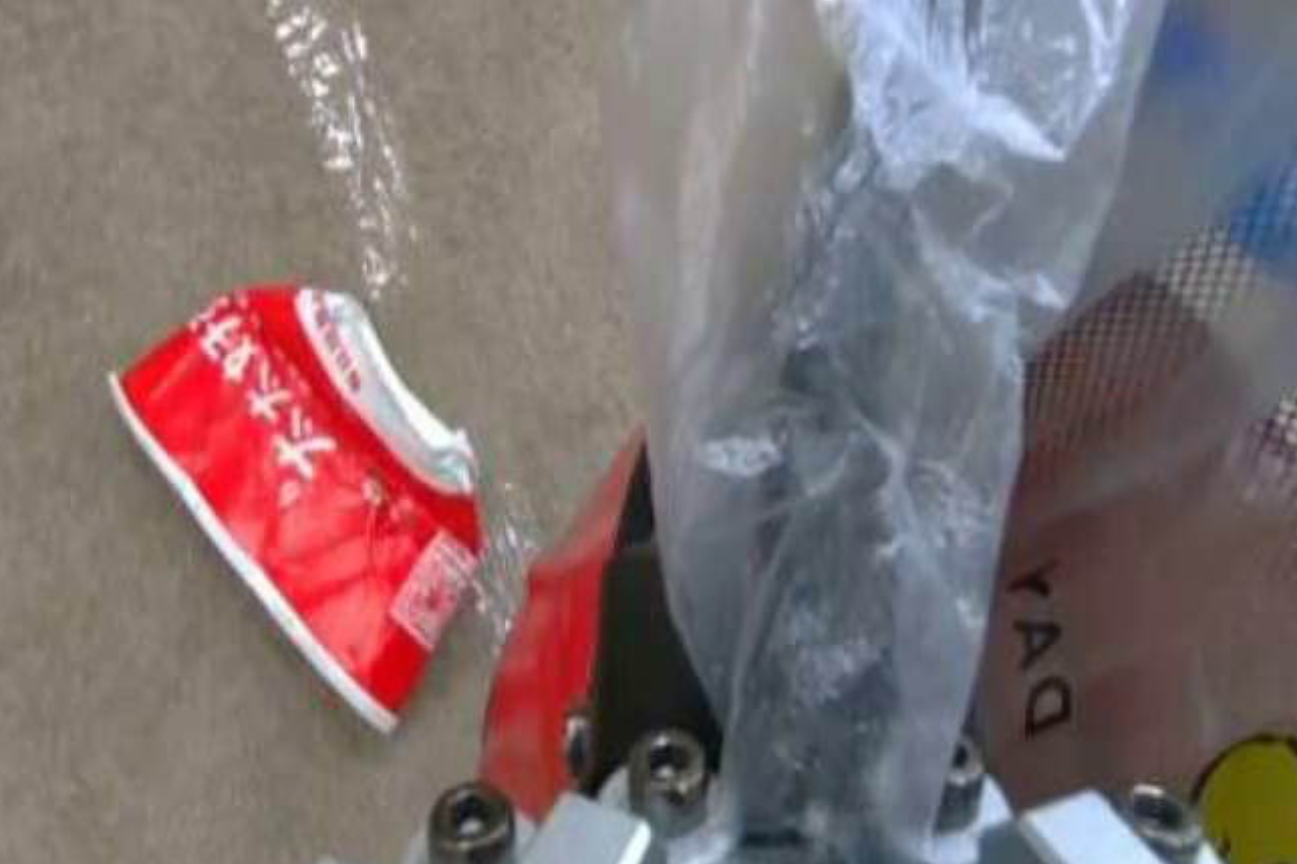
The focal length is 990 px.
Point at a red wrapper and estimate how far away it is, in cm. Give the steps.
Location: (278, 417)
Opposite edges: (234, 566), (427, 411)
Apparent span = √((427 - 234)² + (566 - 411)²) = 248 px
True span ≈ 10.0 cm
Distance = focal length × true span / apparent span = 990 × 10.0 / 248 = 39.9 cm
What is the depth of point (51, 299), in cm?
44.6
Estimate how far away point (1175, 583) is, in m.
0.231
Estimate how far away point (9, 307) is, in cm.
44.0
